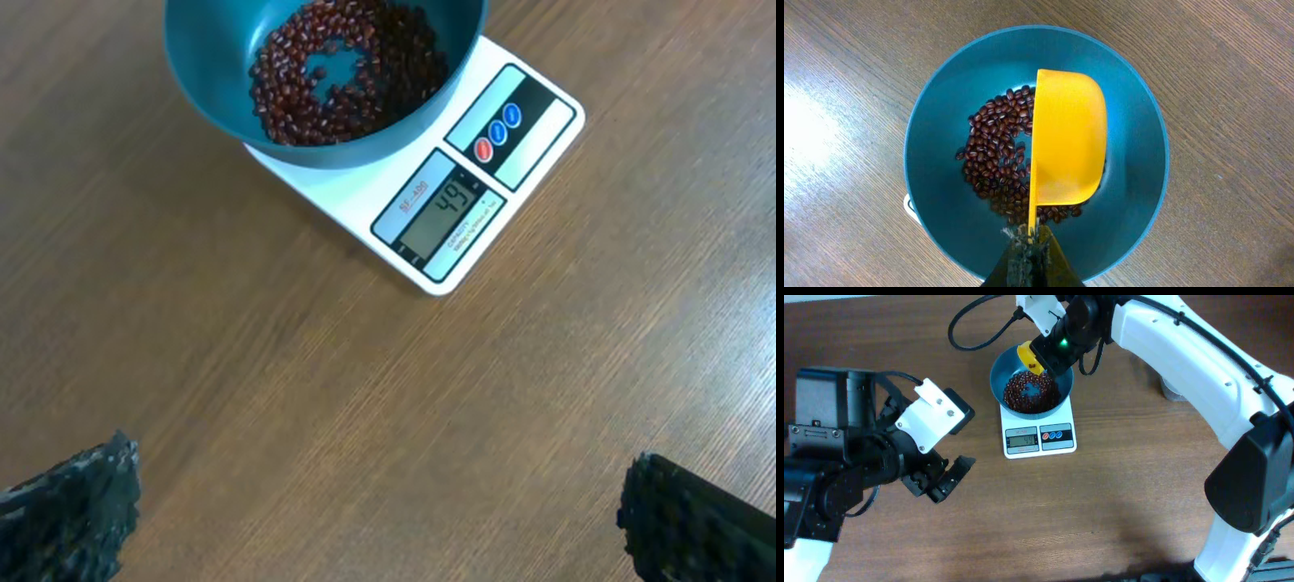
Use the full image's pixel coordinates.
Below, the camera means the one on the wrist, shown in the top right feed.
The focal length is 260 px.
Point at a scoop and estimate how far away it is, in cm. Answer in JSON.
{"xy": [1068, 148], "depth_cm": 10.3}
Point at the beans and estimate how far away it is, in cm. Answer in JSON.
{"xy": [992, 162], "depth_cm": 22.2}
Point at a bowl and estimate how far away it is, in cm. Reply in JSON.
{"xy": [935, 137], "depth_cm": 18.8}
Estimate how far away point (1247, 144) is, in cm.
25.2
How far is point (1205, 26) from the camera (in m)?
0.25
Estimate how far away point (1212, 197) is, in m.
0.25
